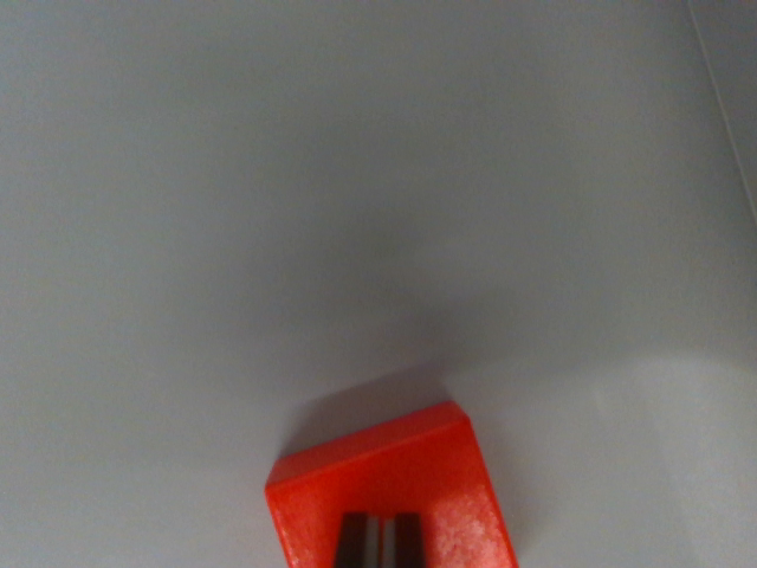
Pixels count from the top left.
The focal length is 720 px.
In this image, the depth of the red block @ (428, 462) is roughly 15 centimetres.
